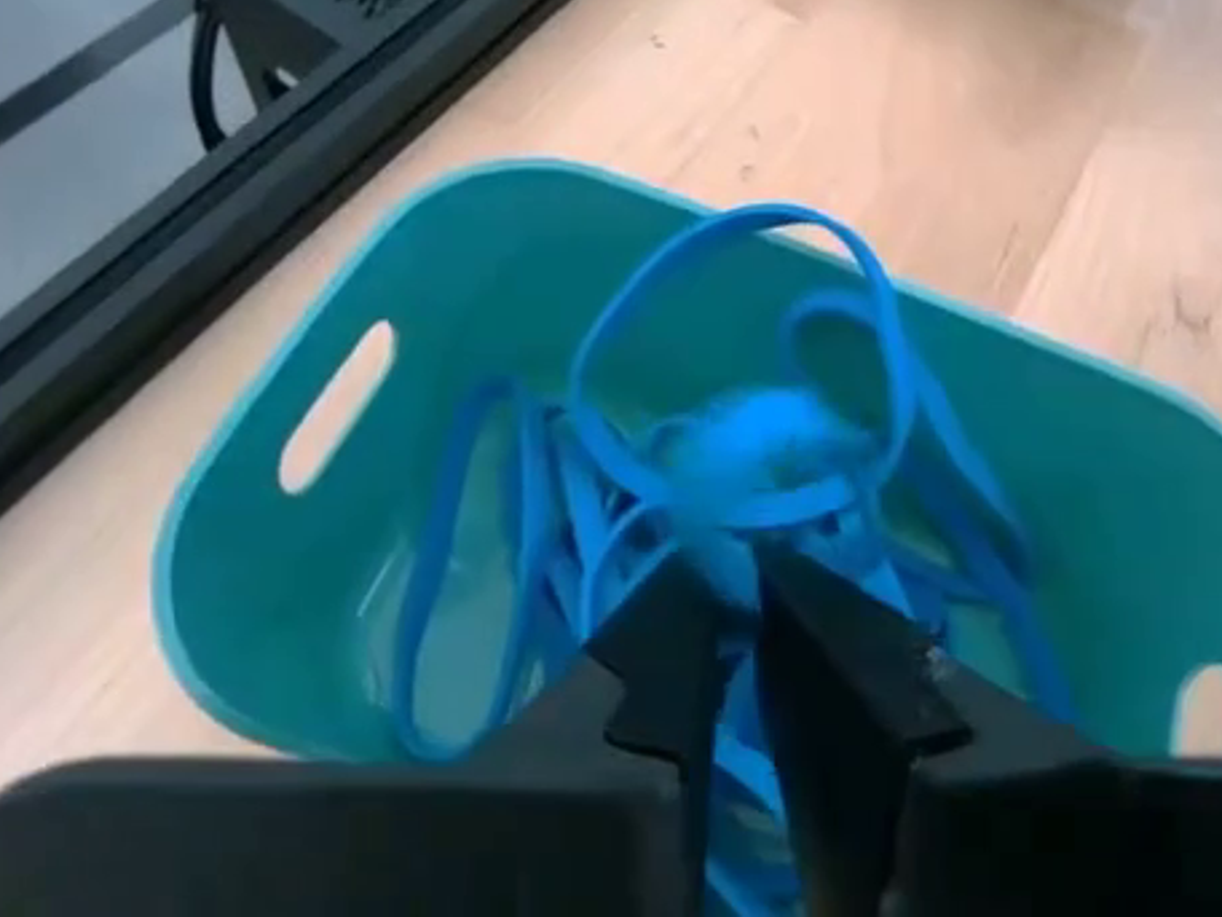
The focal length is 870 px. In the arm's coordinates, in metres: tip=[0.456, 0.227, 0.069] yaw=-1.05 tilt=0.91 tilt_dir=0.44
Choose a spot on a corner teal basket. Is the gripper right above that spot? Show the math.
Corner teal basket: at (1177, 591)
Where the gripper would land: (671, 727)
Offset right in the image ~ 0.082 m
Offset up in the image ~ 0.014 m
Image right, in the arm's axes = (cos(yaw), sin(yaw)) = (cos(-1.05), sin(-1.05)) = (0.498, -0.867)
Image up, in the arm's axes = (-sin(yaw), cos(yaw)) = (0.867, 0.498)
Move = offset right * image right + offset up * image up = 0.082 * (0.498, -0.867) + 0.014 * (0.867, 0.498) = (0.053, -0.064) m
New position = tip + move = (0.456, 0.227) + (0.053, -0.064) = (0.509, 0.163) m
Distance to move = sqrt(0.053**2 + (-0.064)**2) = 0.083 m
Lined up (within 0.02 m)? 0.083 >= 0.02, so no
